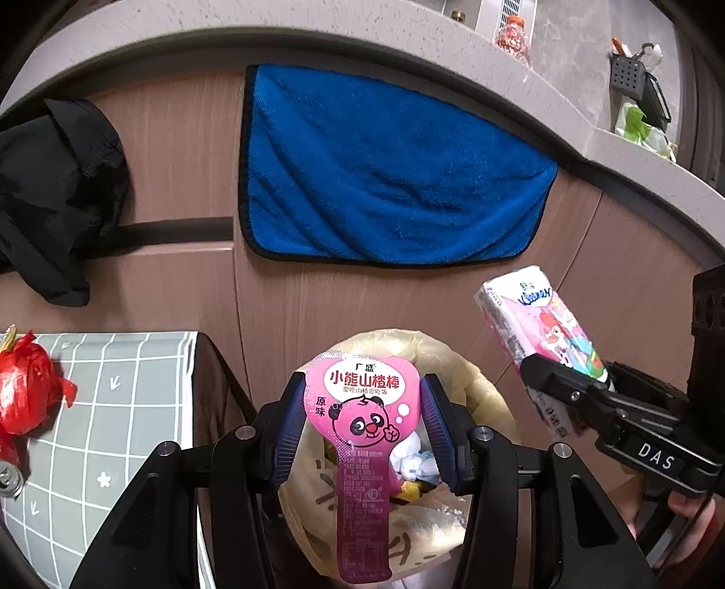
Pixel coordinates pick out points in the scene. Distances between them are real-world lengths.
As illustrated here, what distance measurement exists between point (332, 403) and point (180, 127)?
22.2 cm

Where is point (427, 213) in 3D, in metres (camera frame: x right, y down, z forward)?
(0.062, -0.090, 0.258)

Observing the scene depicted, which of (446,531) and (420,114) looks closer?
(446,531)

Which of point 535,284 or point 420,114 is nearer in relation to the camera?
point 535,284

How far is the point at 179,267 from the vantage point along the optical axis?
0.712ft

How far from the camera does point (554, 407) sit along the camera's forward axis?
0.12m

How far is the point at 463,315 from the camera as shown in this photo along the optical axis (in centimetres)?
39.3

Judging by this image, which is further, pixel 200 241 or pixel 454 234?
pixel 454 234

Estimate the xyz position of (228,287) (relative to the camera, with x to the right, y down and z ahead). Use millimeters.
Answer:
(-133, -18, 249)

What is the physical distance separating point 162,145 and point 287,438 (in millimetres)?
226

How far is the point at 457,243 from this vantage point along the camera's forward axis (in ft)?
0.95

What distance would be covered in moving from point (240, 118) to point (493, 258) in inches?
12.51

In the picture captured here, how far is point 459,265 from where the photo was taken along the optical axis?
1.046 ft

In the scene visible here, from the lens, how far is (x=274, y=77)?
0.467 feet

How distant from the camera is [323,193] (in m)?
0.21

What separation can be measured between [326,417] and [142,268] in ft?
0.77

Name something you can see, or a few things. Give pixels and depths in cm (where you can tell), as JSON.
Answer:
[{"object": "crumpled red foil wrapper", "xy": [27, 394]}, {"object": "lined trash bin", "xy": [471, 385], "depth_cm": 28.5}, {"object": "black cloth", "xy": [54, 194]}, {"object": "stone countertop", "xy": [181, 32]}, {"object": "pink hawthorn-stick snack wrapper", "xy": [357, 435], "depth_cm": 10.0}, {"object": "blue towel", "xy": [385, 181], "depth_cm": 22.3}]

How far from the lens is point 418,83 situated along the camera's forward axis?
17.9 cm
